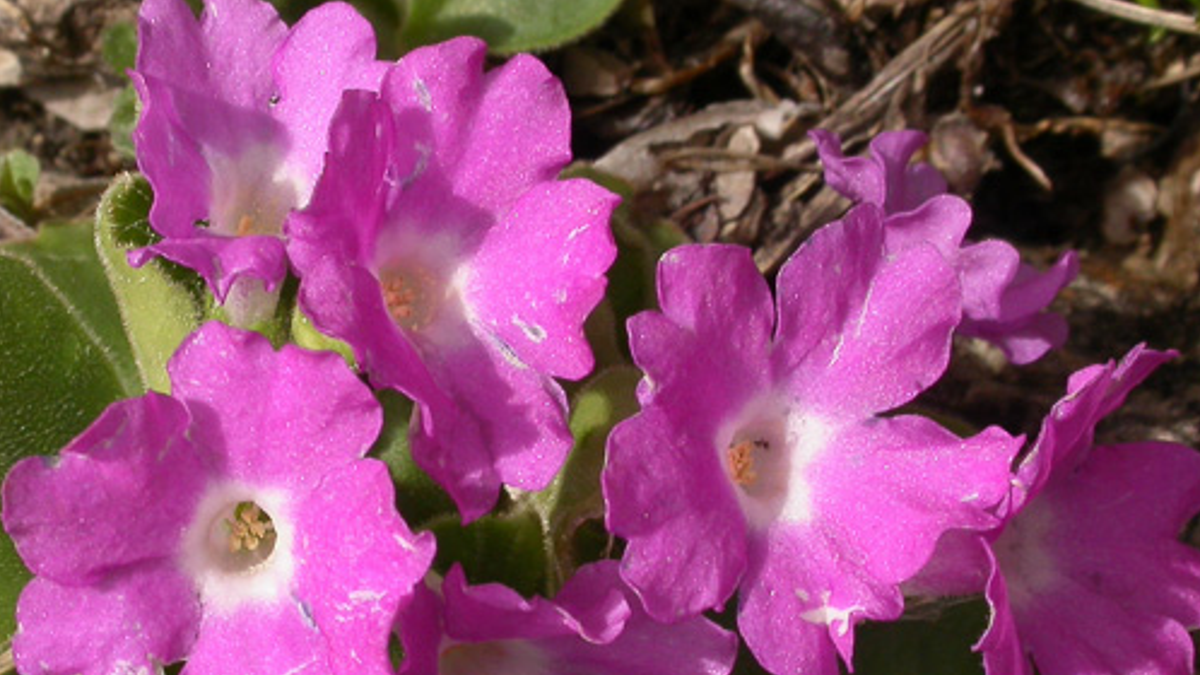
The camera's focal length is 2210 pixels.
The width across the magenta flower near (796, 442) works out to 25 millimetres.
